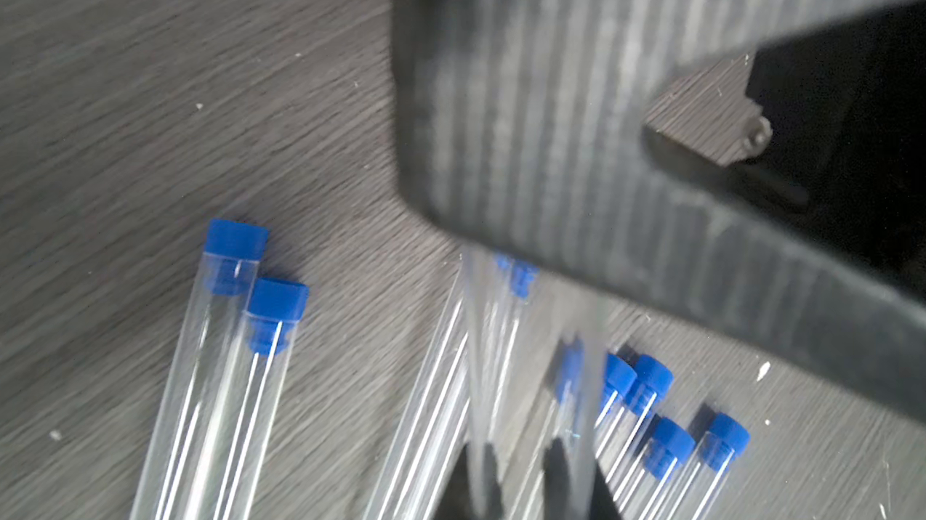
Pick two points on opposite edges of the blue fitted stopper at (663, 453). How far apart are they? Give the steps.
True size ≈ 2.2 cm
Edge pixels: (652, 474), (680, 426)
Apparent size = √((680 - 652)² + (474 - 426)²) = 56 px
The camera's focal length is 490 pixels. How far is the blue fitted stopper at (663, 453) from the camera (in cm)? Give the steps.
Distance from the camera = focal length · true size / apparent size = 490 · 2.2 / 56 = 19.2 cm
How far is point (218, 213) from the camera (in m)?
0.153
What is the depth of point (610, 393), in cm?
19.2
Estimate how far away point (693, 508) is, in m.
0.216
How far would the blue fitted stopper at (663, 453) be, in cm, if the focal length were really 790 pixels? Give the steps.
Distance from the camera = focal length · true size / apparent size = 790 · 2.2 / 56 = 31.0 cm
